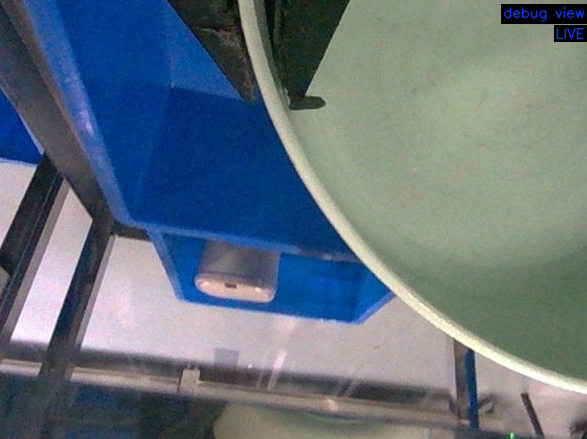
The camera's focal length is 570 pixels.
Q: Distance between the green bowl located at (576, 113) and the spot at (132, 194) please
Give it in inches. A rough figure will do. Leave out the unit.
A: 19
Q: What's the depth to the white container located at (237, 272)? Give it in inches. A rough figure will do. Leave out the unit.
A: 35
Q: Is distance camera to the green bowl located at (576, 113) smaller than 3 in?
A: nope
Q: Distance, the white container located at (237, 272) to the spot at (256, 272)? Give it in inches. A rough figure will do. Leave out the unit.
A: 1
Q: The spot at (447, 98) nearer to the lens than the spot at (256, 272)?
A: yep
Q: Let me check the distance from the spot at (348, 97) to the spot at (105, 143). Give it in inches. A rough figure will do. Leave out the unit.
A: 15
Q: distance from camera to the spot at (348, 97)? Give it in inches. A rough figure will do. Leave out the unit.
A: 4
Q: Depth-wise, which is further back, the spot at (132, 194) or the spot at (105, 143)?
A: spot at (132, 194)
